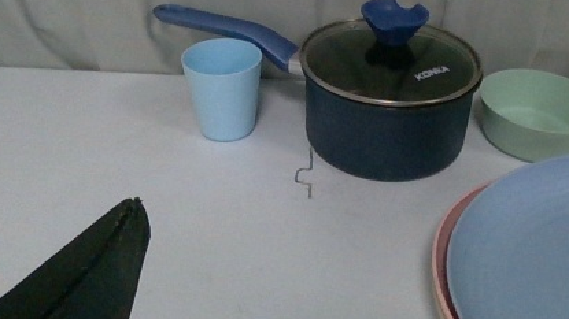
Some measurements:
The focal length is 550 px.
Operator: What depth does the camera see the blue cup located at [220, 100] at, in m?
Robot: It's 0.515 m away.
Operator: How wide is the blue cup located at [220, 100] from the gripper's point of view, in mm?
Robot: Looks like 65 mm.
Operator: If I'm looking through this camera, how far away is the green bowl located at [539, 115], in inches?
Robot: I'd say 23.2 in.
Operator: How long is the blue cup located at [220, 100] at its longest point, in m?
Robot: I'd say 0.102 m.
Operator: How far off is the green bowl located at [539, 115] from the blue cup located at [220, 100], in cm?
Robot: roughly 34.1 cm
